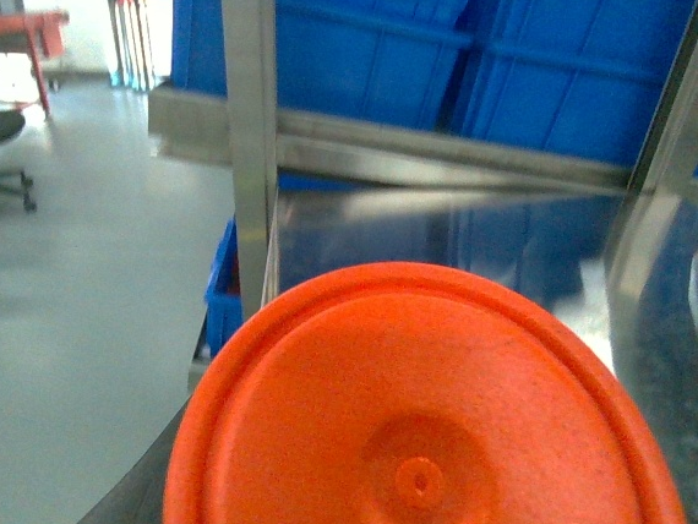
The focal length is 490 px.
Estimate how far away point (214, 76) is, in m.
0.77
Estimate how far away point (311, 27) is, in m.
0.76
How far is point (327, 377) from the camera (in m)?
0.08
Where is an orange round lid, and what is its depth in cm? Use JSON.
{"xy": [416, 415], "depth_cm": 7.7}
